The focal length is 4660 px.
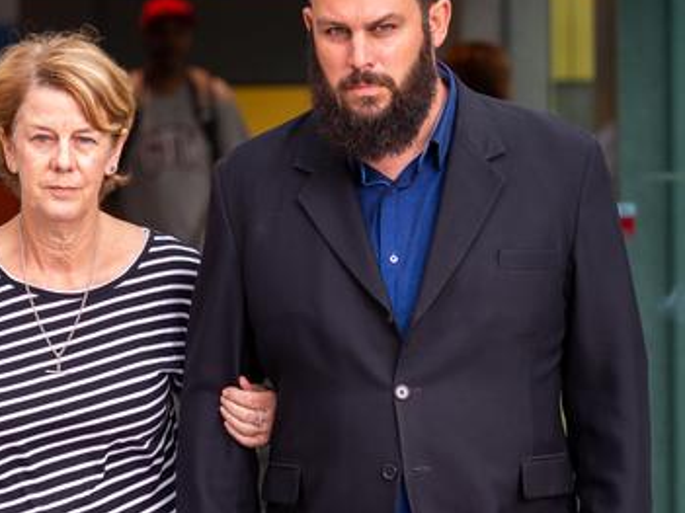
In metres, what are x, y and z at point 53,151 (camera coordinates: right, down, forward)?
(-0.39, -0.14, 6.30)

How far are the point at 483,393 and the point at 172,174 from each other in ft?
28.5

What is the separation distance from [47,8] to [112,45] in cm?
39

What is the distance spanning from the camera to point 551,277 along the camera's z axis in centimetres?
607

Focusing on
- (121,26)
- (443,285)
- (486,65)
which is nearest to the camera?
(443,285)

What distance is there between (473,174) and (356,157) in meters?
0.17

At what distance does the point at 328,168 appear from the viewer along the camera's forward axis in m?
6.18

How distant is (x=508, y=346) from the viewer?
6.02 meters

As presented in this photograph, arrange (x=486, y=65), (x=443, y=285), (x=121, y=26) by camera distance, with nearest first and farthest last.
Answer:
(x=443, y=285), (x=486, y=65), (x=121, y=26)

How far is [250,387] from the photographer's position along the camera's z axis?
20.3 ft

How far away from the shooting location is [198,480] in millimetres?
6133

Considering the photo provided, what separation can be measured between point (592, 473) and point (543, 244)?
0.33 metres

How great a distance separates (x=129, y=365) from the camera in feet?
20.9

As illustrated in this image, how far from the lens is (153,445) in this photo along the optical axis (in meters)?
6.36

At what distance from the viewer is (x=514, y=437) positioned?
19.8 ft

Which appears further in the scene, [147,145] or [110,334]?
[147,145]

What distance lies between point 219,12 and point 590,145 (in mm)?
17658

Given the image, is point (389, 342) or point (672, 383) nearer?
point (389, 342)

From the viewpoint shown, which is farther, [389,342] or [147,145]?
[147,145]

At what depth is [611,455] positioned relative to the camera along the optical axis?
6153 mm

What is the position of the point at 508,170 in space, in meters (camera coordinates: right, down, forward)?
(0.22, -0.11, 6.15)

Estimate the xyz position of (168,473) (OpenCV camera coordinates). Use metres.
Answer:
(-0.24, 0.30, 6.39)

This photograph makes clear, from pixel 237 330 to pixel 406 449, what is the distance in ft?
1.15
